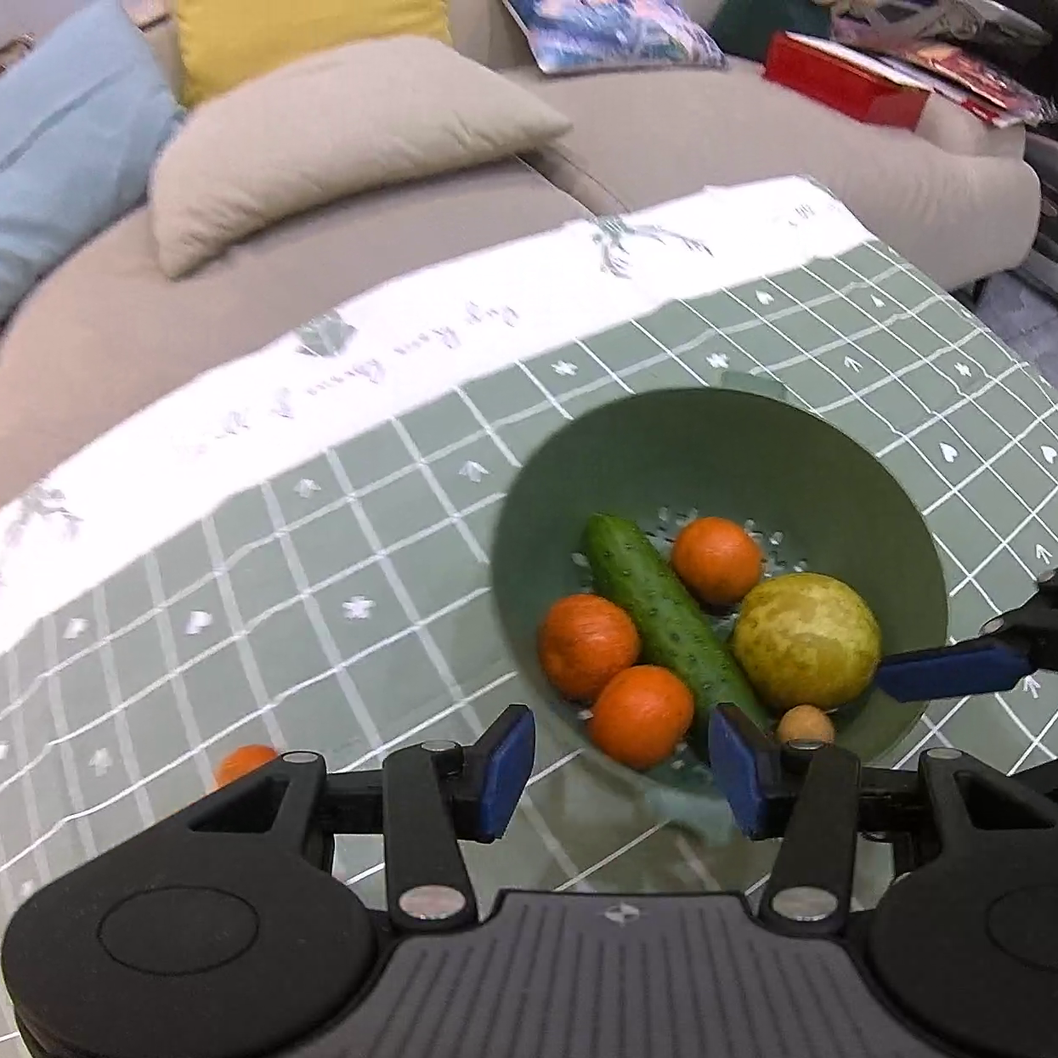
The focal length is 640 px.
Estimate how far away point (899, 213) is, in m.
0.753
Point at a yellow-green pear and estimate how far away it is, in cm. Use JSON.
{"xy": [806, 641], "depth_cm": 25.9}
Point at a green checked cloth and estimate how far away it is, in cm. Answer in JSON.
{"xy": [277, 595], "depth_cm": 32.0}
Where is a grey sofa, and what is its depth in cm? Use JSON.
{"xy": [349, 263], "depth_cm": 48.4}
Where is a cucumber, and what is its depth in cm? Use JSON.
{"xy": [661, 613], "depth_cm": 28.7}
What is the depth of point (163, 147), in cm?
54.1
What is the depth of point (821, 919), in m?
0.057
